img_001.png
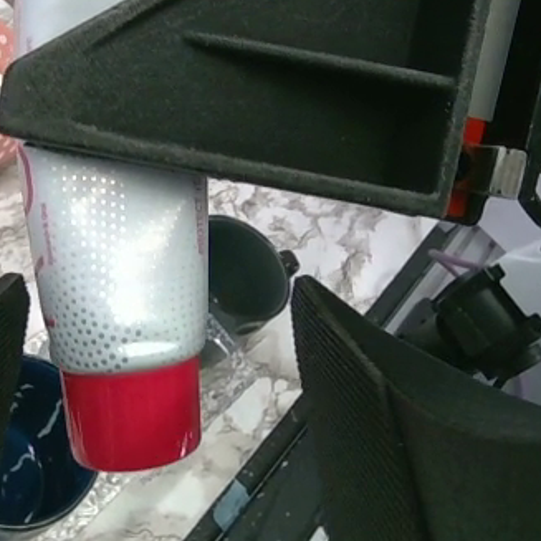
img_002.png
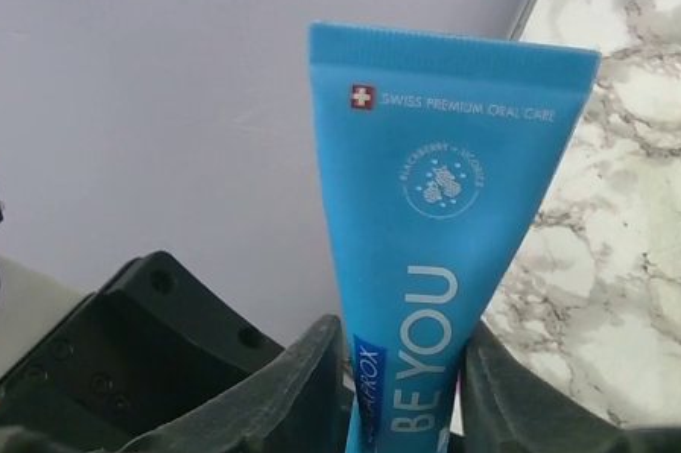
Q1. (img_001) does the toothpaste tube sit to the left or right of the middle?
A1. Left.

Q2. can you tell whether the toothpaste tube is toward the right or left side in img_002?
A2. Right.

